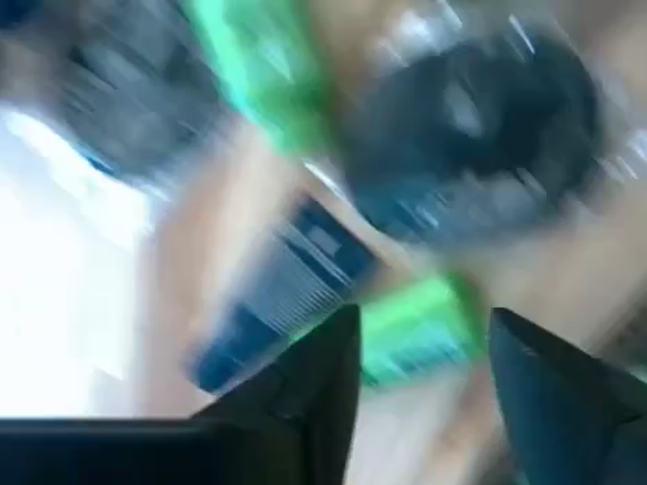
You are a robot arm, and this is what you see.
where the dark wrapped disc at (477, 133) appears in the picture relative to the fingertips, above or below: Above
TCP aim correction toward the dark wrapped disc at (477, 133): Right by 24 millimeters / up by 41 millimeters
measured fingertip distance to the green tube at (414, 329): 72 millimeters
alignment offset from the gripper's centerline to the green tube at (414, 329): Right by 3 millimeters / down by 34 millimeters
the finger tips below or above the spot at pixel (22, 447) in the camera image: Above
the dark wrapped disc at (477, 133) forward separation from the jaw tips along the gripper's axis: 74 millimeters
